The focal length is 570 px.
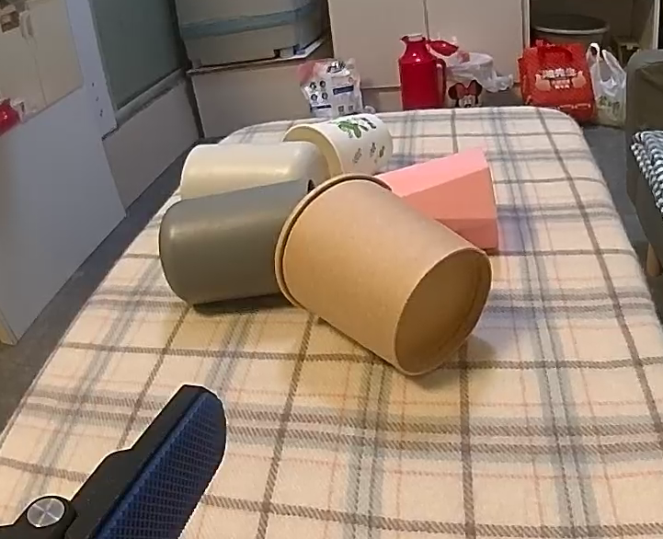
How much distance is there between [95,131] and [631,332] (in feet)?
5.30

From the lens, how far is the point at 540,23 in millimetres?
1807

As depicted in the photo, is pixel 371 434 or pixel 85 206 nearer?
pixel 371 434

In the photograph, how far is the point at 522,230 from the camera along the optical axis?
15.31 inches

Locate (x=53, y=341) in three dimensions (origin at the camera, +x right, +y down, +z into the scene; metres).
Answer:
(-0.684, 0.179, 1.258)

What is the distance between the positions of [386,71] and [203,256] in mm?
1783

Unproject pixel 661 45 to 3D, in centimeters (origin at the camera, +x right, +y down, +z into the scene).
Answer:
(123.2, -86.3, 178.0)

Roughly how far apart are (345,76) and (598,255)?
1662mm

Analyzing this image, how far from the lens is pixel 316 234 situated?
0.29 metres

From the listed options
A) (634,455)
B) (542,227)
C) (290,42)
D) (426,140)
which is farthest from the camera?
(290,42)

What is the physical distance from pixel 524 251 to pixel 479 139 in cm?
19.7

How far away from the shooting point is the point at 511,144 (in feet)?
1.67

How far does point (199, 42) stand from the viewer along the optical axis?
1.98 m

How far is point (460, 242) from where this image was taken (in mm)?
271

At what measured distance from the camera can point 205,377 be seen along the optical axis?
32.7cm

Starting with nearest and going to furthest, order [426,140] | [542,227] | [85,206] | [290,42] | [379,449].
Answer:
[379,449] < [542,227] < [426,140] < [85,206] < [290,42]

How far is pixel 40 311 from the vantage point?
136.8cm

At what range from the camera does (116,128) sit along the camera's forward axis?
67.38 inches

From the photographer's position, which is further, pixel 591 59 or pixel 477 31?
pixel 477 31

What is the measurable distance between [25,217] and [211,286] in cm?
120.8

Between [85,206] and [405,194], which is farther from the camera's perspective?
[85,206]

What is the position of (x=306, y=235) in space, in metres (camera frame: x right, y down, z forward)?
(-0.013, -0.018, 0.299)

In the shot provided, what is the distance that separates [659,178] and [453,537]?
0.75 m
